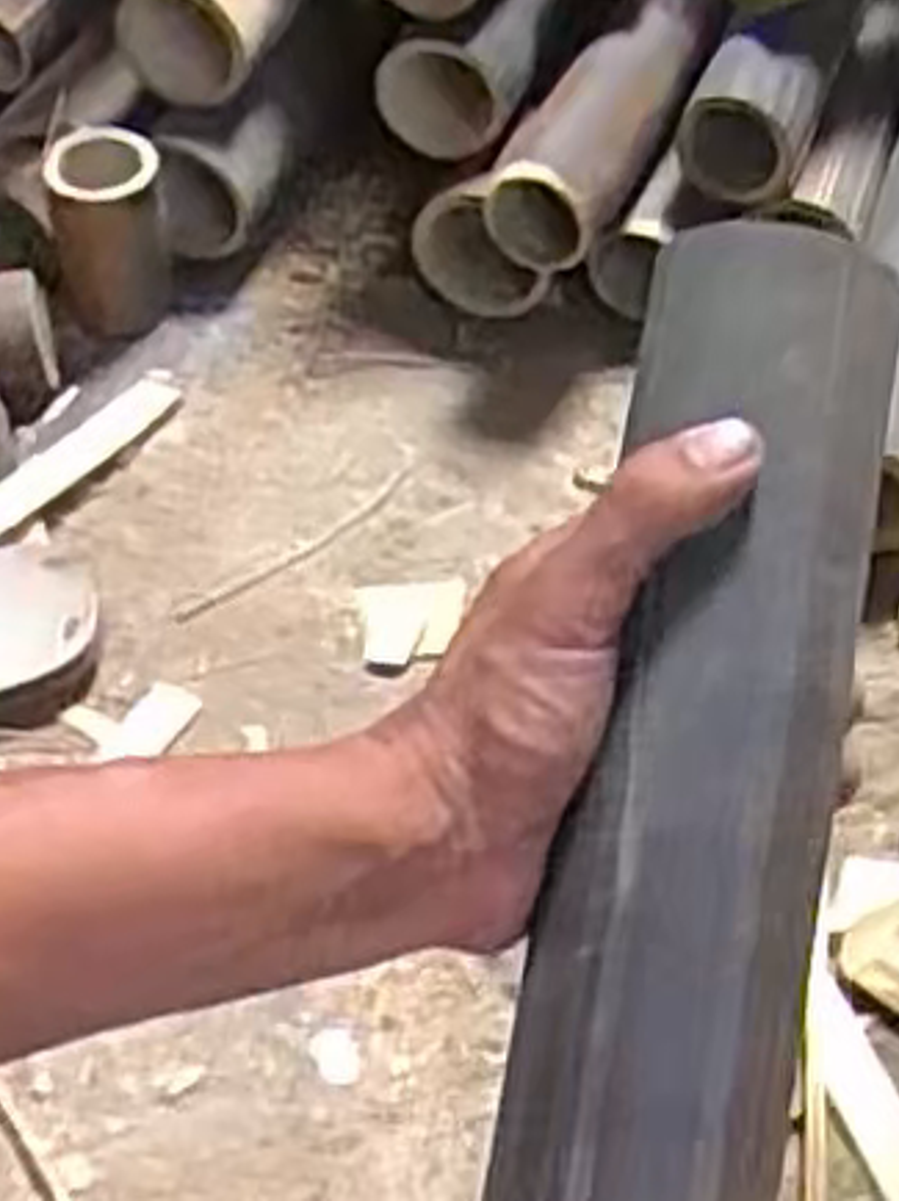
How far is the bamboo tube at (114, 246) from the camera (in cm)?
91.2
